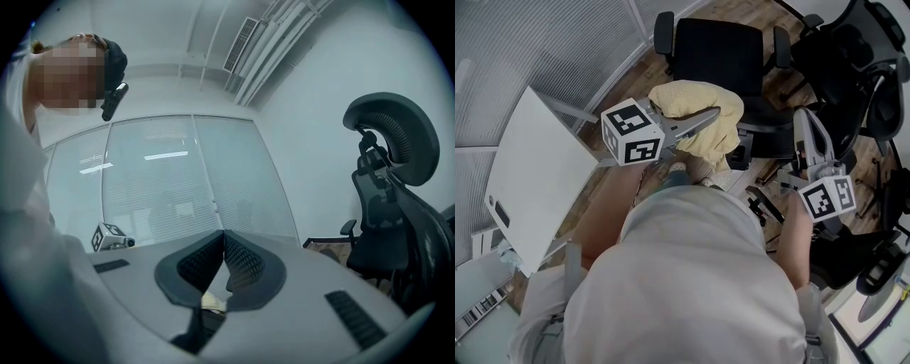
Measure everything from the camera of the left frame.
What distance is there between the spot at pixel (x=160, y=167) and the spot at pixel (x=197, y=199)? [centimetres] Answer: 51.2 cm
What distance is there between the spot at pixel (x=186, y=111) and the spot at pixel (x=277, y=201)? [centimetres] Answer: 180.6 cm
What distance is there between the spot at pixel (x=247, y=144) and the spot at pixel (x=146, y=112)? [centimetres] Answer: 148.4 cm
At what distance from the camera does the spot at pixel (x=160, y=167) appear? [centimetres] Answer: 98.2 cm
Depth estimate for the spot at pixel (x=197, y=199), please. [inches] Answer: 40.3 in
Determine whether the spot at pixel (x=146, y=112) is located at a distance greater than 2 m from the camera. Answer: no
